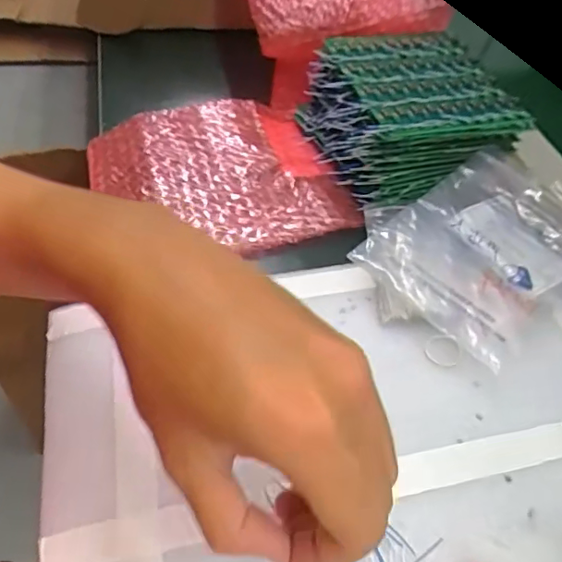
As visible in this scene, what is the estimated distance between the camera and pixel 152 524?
25.4cm

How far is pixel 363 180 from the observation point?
421mm

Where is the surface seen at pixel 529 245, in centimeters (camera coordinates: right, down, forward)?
(16.8, -2.4, 37.5)

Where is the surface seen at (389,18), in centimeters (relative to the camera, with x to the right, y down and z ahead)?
(9.4, -22.7, 47.9)

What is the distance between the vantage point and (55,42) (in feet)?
7.012

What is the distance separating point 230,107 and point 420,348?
0.269 m

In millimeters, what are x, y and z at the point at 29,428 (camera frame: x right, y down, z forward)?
(-492, 288, 1083)

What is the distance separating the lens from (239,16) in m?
0.592

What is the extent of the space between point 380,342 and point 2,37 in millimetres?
2541

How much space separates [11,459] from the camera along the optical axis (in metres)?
1.091

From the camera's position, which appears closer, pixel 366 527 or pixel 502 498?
pixel 366 527

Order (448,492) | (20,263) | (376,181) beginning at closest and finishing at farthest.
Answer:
(20,263) < (448,492) < (376,181)

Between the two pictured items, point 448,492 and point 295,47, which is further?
point 295,47

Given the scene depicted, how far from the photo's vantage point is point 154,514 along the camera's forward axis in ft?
0.841

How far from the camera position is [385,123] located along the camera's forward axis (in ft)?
1.242

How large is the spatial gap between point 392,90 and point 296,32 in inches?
4.92

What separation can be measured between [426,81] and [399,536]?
33.0cm

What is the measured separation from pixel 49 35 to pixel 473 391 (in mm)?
2384

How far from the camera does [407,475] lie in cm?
28.1

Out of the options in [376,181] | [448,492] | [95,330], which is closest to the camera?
[448,492]

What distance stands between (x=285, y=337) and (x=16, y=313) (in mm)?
718

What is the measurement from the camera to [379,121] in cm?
38.2

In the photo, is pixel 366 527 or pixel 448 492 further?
pixel 448 492
